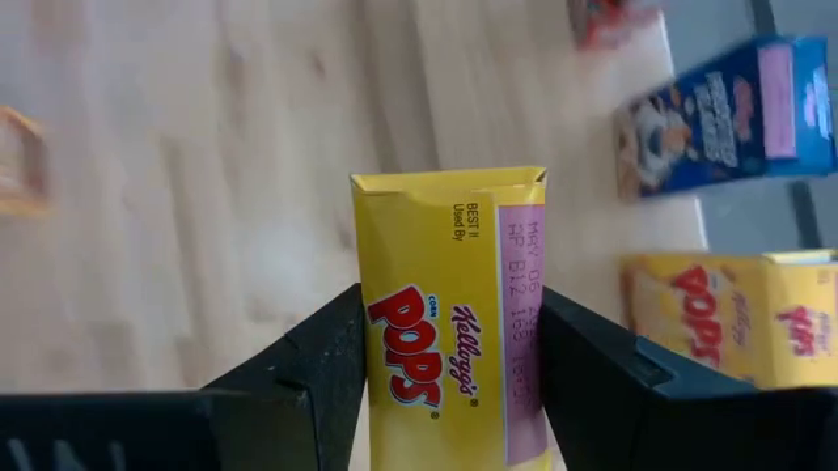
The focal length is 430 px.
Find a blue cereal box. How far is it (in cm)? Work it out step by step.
Position in the image: (735, 123)
Edge pixels: (715, 59), (730, 180)
Size in the image = √((730 - 715)² + (180 - 59)²) = 122 px
True size ≈ 6.8 cm
Distance from the camera = focal length × true size / size in the image = 430 × 6.8 / 122 = 24.0 cm
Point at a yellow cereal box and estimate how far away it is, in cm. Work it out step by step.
Position in the image: (449, 224)
Edge pixels: (367, 320), (536, 318)
Size in the image = √((536 - 367)² + (320 - 318)²) = 169 px
True size ≈ 3.5 cm
Distance from the camera = focal length × true size / size in the image = 430 × 3.5 / 169 = 8.9 cm
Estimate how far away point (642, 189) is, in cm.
29.8
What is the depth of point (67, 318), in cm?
31.4
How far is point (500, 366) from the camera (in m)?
0.087
